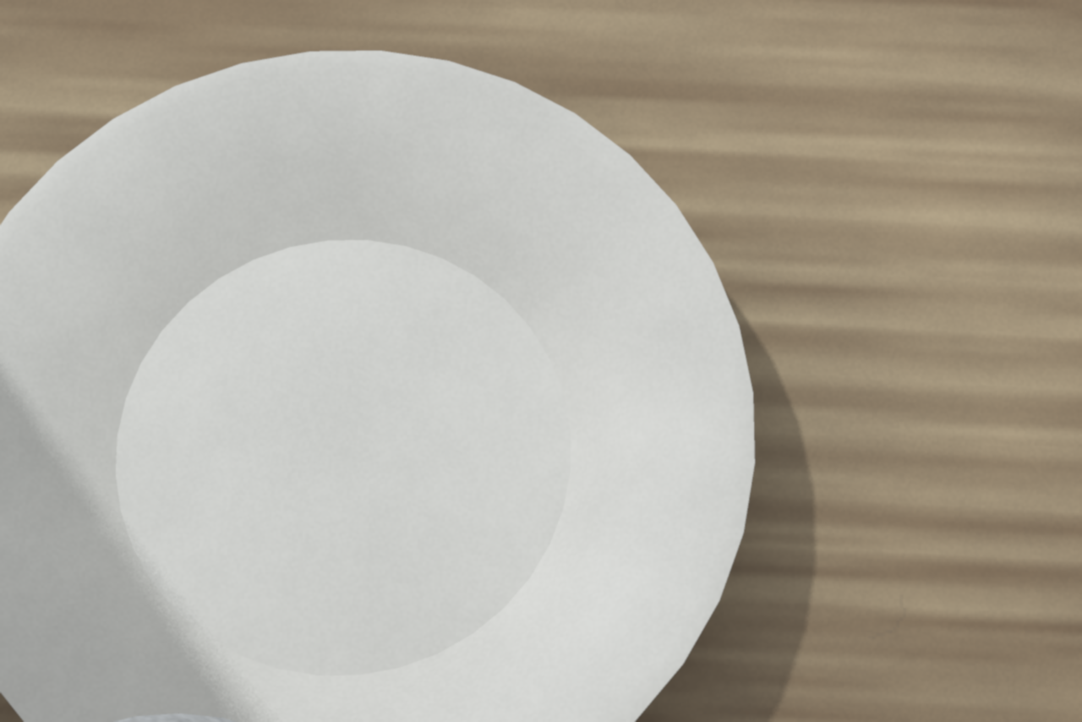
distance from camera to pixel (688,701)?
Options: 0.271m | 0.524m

0.524m

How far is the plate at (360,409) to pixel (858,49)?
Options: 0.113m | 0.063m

0.113m

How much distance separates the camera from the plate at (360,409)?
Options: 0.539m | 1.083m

0.539m

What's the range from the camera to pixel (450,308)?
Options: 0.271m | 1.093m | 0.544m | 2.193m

0.544m

